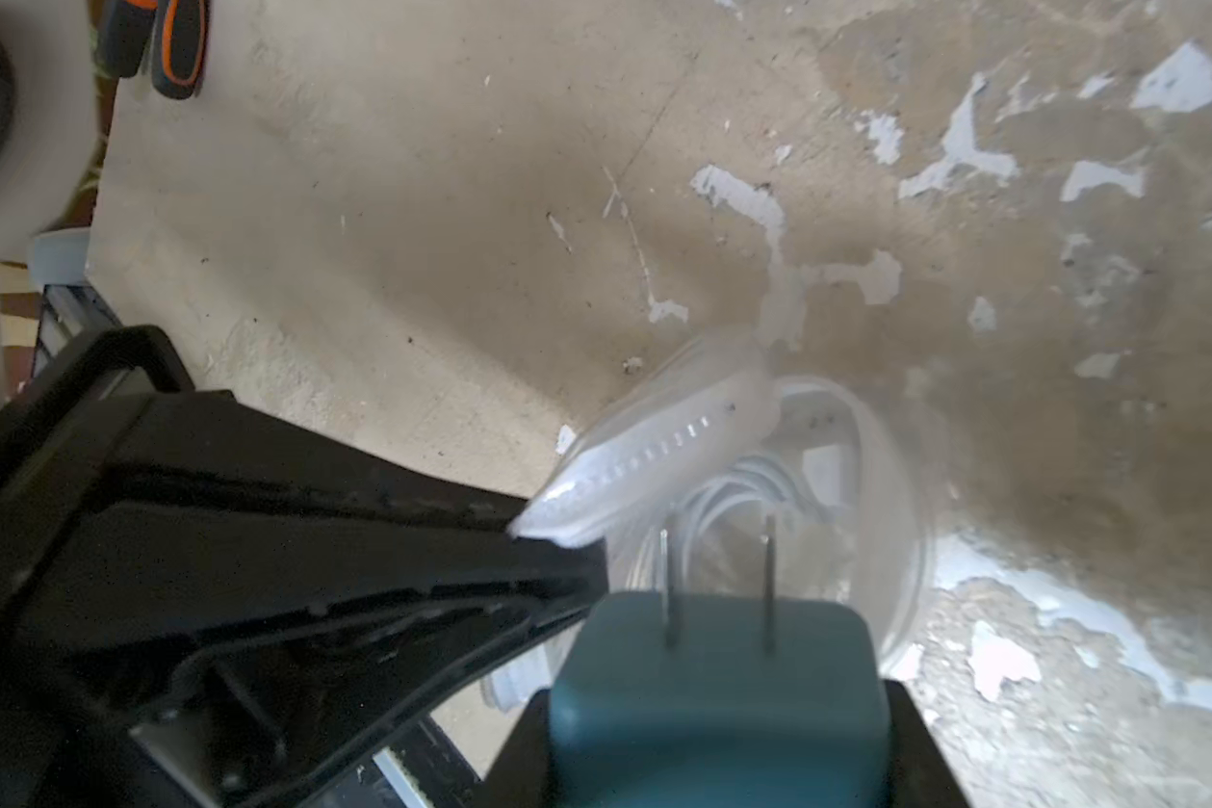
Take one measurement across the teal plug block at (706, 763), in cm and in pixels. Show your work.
True span: about 4.0 cm
Edge pixels: (551, 763), (889, 763)
Span in the image = 889 - 551 = 338 px
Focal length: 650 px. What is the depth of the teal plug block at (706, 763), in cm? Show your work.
Depth = focal length * true span / span in the image = 650 * 4.0 / 338 = 7.7 cm
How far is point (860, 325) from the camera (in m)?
0.175
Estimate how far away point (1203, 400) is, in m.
0.137
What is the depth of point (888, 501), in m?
0.168
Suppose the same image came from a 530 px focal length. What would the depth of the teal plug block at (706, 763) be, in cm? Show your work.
Depth = focal length * true span / span in the image = 530 * 4.0 / 338 = 6.3 cm
